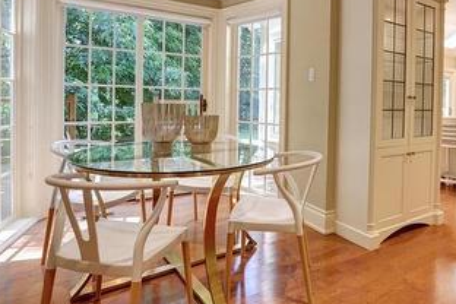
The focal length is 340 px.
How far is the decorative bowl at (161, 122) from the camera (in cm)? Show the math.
Edges: (141, 114), (186, 114)
Actual span ~ 27.2 cm
Span in the image = 186 - 141 = 45 px
Distance = focal length * actual span / span in the image = 340 * 27.2 / 45 = 205.5 cm
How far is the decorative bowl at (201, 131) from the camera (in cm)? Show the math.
Edges: (183, 129), (218, 129)
Actual span ~ 22.3 cm
Span in the image = 218 - 183 = 35 px
Distance = focal length * actual span / span in the image = 340 * 22.3 / 35 = 216.6 cm
